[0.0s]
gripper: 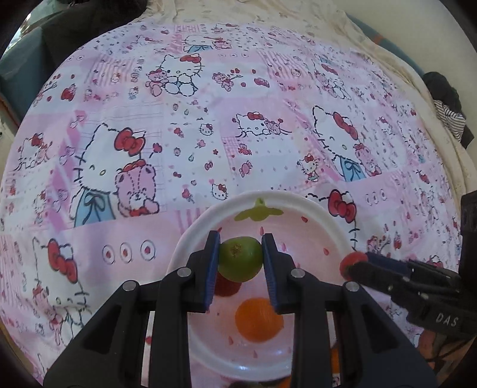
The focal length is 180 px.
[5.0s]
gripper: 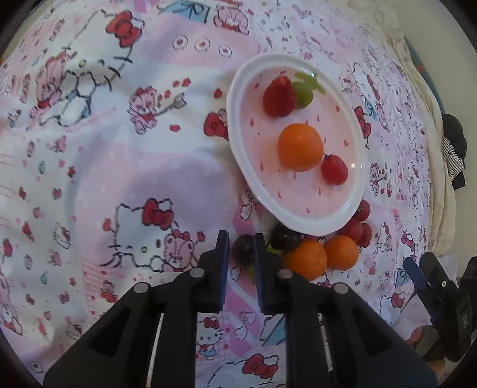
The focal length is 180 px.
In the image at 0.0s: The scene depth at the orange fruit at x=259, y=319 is 4.8 inches.
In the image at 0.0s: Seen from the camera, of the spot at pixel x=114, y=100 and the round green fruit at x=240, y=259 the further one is the spot at pixel x=114, y=100.
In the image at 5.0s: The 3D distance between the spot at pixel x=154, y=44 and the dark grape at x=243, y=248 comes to 7.4 inches.
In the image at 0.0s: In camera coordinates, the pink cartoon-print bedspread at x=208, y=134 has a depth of 8.2 inches.
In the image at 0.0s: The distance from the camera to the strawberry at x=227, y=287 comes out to 5.4 inches.
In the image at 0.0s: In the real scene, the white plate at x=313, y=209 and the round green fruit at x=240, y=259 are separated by 4.6 inches, point to point.
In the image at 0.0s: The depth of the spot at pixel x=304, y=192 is 7.9 inches.
